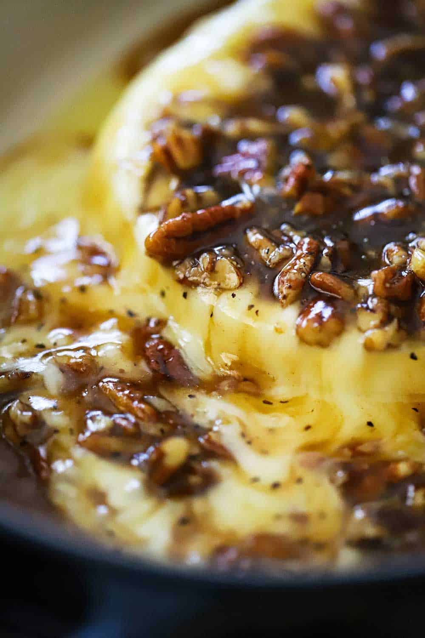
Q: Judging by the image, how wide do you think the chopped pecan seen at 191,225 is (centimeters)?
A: 0.8 cm
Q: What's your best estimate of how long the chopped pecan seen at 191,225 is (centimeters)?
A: 2.5 cm
